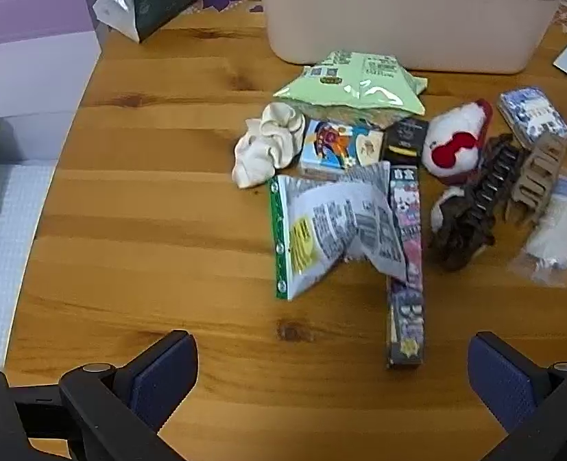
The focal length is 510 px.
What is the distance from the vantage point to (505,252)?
39.4cm

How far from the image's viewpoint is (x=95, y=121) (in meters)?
0.477

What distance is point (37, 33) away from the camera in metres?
0.771

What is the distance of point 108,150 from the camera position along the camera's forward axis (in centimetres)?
46.1

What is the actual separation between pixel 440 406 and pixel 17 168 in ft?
3.089

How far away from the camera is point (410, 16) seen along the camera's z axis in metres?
0.435

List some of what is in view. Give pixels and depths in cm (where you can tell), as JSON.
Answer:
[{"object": "empty beige bin", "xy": [404, 21], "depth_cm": 44.3}, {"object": "red-white plush", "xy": [455, 142], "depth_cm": 40.9}, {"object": "cream scrunchie", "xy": [266, 142]}, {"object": "blue-white small box", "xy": [533, 114]}, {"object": "green snack bag", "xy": [352, 84], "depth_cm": 42.5}, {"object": "long dark box", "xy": [405, 276]}]

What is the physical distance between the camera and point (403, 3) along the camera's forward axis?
421 millimetres

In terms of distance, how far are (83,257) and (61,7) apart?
525 millimetres

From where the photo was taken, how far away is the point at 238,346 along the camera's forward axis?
0.371m

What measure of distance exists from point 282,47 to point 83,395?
460mm

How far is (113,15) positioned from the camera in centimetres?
53.4

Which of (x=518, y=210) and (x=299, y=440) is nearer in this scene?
(x=299, y=440)

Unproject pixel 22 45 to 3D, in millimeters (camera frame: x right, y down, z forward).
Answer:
(-475, -323, 797)

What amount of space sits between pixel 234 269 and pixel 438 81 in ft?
0.918

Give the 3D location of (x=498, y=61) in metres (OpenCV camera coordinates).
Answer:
(0.215, -0.172, 0.470)

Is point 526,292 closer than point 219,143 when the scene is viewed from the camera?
Yes

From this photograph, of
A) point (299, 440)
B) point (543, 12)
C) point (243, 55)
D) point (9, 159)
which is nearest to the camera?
point (299, 440)
